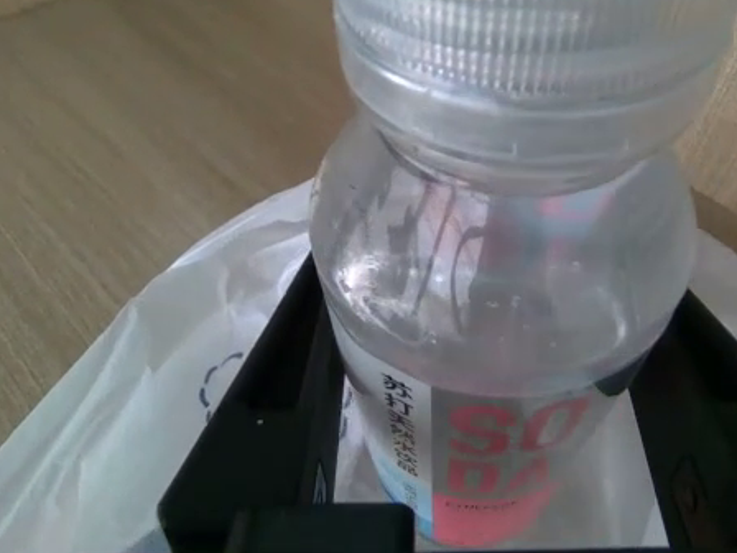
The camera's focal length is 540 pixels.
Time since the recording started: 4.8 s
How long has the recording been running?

4.8 seconds

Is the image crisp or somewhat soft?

The image is somewhat soft, with little fine detail.

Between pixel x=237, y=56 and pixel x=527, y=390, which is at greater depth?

Pixel x=237, y=56 is further.

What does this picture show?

A clear plastic bottle with a soda label stands between black gripper parts, with crinkled white material beneath it on a wood-grain surface.

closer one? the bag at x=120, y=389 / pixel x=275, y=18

That's the bag at x=120, y=389.

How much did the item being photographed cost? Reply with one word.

Unknown

